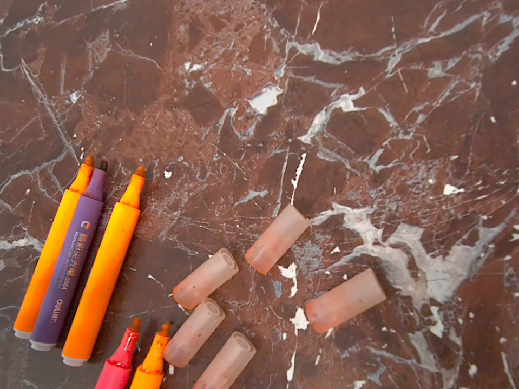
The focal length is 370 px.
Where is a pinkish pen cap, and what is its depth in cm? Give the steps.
Pixel: (205, 319)
Edges: (169, 363), (217, 304)
Apparent size = sqrt((217 - 169)^2 + (363 - 304)^2) = 76 px
True size: about 3.9 cm
Distance from the camera = focal length * true size / apparent size = 370 * 3.9 / 76 = 19.0 cm
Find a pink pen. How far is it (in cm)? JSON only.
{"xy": [111, 384], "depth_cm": 20.9}
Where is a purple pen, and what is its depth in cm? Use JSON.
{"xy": [46, 333], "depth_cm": 23.7}
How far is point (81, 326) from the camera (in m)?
0.225
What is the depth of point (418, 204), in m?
0.177
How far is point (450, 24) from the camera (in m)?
0.188
